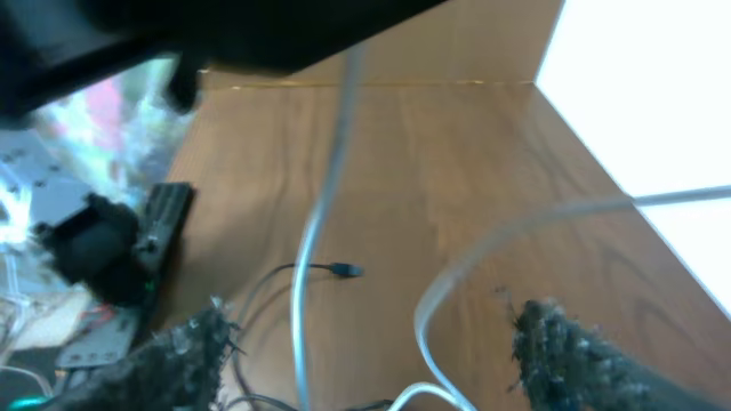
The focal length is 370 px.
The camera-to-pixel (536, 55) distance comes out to 86.6 cm.
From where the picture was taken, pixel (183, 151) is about 71.4 cm away.
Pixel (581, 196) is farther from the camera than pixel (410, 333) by 17.4 cm.
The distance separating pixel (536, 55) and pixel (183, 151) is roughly 80.9 cm.
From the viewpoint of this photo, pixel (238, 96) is 85.9 cm away.
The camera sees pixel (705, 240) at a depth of 50.3 cm.
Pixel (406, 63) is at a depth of 87.2 cm.
